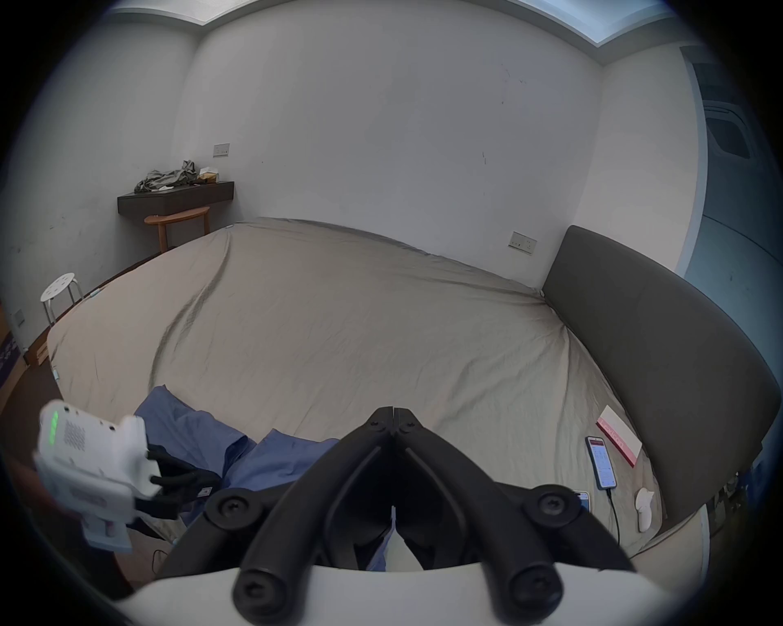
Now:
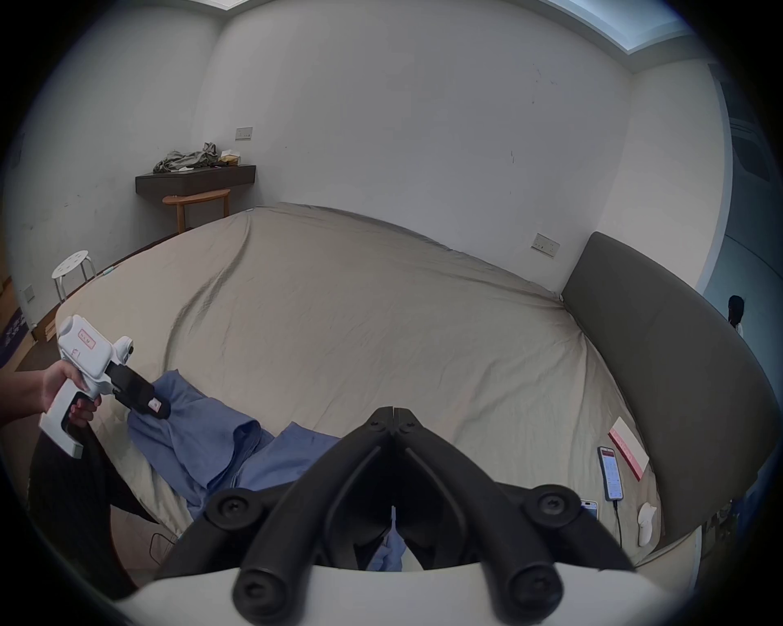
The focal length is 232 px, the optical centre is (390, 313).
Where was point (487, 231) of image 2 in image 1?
[464, 233]
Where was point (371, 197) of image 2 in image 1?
[347, 207]
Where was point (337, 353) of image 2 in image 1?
[315, 361]
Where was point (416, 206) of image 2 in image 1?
[392, 214]
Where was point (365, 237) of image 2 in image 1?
[342, 247]
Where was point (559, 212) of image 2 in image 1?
[534, 209]
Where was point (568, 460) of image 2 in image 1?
[554, 452]
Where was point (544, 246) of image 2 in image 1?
[521, 244]
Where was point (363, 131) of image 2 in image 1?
[336, 142]
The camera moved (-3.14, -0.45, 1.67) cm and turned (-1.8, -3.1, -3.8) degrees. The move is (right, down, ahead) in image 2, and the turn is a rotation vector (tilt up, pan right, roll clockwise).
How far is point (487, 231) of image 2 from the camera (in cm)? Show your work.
Match in image 1: (464, 233)
Lens distortion: too large to triangulate
Depth ≈ 123.7 cm
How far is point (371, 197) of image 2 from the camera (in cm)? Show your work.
Match in image 1: (347, 207)
Lens distortion: too large to triangulate
Depth ≈ 128.7 cm
